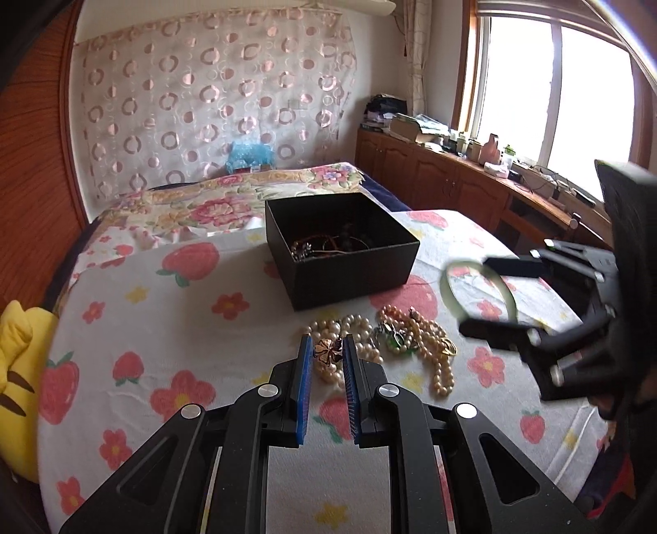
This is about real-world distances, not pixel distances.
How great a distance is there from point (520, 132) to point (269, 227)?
6.339 feet

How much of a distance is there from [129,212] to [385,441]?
4.196 ft

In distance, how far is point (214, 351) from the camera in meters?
0.187

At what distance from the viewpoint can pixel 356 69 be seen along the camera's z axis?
160.9 centimetres

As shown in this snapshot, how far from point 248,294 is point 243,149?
1.925 meters

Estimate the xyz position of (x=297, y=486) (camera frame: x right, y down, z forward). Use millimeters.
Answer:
(-19, 127, 116)

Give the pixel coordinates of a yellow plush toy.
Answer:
[17, 370]

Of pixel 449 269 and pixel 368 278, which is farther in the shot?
pixel 449 269

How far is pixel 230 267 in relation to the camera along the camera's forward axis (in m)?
0.269

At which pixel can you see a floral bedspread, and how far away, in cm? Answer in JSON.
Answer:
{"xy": [214, 201], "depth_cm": 104.6}

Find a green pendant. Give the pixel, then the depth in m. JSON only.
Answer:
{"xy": [393, 341], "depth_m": 0.205}

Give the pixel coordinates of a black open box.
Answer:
[341,247]

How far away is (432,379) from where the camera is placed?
0.183m

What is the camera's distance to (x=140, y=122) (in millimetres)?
1199

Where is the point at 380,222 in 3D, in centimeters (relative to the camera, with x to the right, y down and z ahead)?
(6.1, -6.8, 28.9)

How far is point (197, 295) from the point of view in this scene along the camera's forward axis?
0.760 feet

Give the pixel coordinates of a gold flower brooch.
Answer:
(327, 350)

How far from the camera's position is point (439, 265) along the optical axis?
30.5 cm

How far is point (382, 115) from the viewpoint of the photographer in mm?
1782

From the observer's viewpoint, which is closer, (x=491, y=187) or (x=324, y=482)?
(x=324, y=482)

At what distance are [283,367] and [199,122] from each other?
2056 mm
